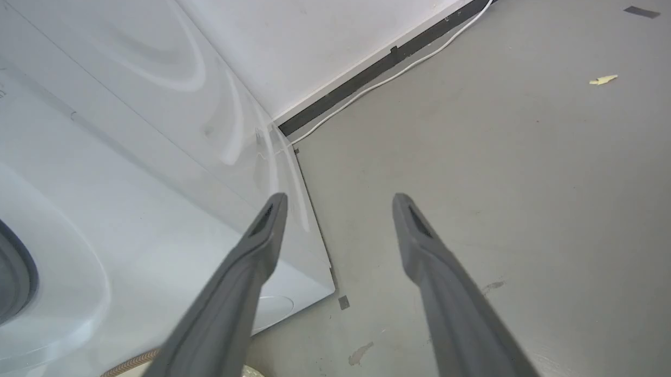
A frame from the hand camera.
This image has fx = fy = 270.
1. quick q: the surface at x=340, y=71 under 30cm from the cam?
no
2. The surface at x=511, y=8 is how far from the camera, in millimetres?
roughly 751mm
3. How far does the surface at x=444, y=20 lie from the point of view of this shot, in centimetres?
roughly 73.6cm
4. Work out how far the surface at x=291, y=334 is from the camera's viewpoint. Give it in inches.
roughly 18.5in
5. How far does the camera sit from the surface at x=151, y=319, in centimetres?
roughly 35.0cm
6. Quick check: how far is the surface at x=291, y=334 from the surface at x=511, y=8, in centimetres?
roughly 99.1cm
